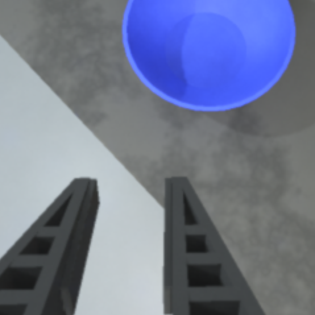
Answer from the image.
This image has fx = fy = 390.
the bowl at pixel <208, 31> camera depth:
0.33 meters.
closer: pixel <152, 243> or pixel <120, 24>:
Pixel <120, 24>.
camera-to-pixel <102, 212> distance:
1.15 meters.
